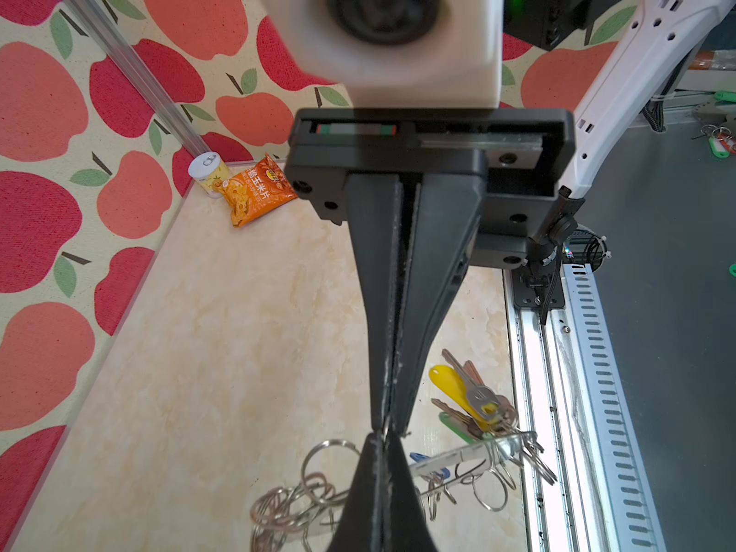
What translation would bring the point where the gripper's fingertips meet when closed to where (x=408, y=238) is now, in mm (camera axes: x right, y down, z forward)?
(11, -62, 14)

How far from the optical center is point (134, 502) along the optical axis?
0.465 m

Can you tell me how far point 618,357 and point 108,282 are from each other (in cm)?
88.6

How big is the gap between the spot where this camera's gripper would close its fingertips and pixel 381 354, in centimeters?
2.6

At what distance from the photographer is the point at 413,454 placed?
406 mm

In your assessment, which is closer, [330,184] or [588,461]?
[330,184]

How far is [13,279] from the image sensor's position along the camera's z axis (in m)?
0.511

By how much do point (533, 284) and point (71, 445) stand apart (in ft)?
2.544

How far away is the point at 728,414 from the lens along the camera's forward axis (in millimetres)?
347

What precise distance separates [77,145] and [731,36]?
115.9 cm

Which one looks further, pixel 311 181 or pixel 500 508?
pixel 500 508

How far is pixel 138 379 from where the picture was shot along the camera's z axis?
0.558 m

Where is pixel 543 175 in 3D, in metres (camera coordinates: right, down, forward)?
(0.064, -0.035, 0.109)

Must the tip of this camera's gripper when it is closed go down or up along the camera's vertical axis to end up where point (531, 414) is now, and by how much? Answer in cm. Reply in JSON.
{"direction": "down", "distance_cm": 11.9}

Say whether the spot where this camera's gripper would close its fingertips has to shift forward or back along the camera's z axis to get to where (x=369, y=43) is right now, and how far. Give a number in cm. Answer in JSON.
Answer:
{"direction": "back", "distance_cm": 3.7}

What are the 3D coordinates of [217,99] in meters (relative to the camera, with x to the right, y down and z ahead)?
(-0.340, -0.376, 0.713)

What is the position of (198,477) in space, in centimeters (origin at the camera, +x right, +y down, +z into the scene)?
(-24.0, 26.9, 45.8)

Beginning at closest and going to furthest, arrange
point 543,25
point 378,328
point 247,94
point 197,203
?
point 378,328 → point 543,25 → point 247,94 → point 197,203

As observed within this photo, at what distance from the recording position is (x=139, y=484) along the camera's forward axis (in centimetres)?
47.4

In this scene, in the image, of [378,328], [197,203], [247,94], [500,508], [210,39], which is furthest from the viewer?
[197,203]

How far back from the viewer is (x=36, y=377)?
21.04 inches

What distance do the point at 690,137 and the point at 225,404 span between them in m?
0.905

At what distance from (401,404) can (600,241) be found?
0.525m

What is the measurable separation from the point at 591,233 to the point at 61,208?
2.966 feet

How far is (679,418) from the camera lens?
357mm

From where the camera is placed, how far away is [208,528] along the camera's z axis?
426mm

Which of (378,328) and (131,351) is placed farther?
(131,351)
